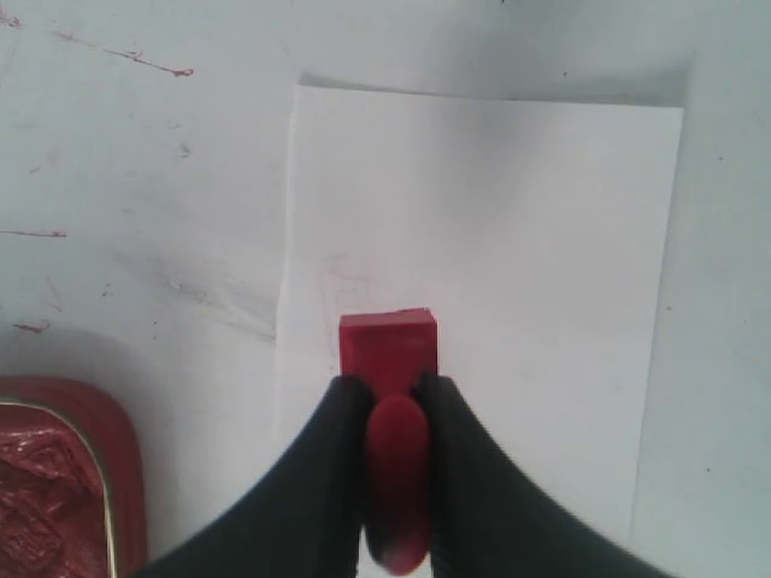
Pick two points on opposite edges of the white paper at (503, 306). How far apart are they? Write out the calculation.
Real span ≈ 10.7 cm
Edges: (283, 278), (652, 325)
Span in the image = √((652 - 283)² + (325 - 278)²) = 372 px
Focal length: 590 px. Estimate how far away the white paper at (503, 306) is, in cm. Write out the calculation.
Depth = focal length · real span / span in the image = 590 · 10.7 / 372 = 17.0 cm
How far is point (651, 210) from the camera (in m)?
0.170
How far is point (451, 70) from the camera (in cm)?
16.8
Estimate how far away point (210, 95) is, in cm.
16.9
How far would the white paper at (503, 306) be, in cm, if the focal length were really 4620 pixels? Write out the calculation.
Depth = focal length · real span / span in the image = 4620 · 10.7 / 372 = 132.9 cm
